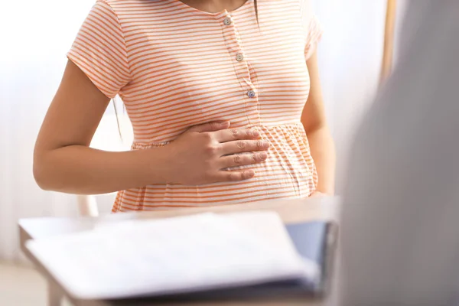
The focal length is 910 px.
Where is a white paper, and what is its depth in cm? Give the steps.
Location: (171, 255)
Endpoints: (43, 262), (311, 264)
Size in the image = √((311 − 43)² + (264 − 262)²) = 268 px
Physical size ≈ 29.0 cm
Depth = focal length × physical size ÷ size in the image = 910 × 29.0 ÷ 268 = 98.5 cm
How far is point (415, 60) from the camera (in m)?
0.860
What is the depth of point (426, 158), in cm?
86.0
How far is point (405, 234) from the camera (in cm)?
87.7
